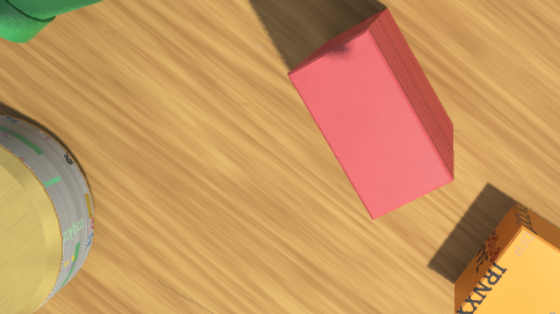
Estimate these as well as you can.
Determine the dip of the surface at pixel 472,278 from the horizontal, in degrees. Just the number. 90
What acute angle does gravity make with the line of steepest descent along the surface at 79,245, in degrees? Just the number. 0
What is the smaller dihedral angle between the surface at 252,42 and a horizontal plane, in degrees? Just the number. 0
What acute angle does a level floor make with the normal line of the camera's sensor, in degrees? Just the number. 68
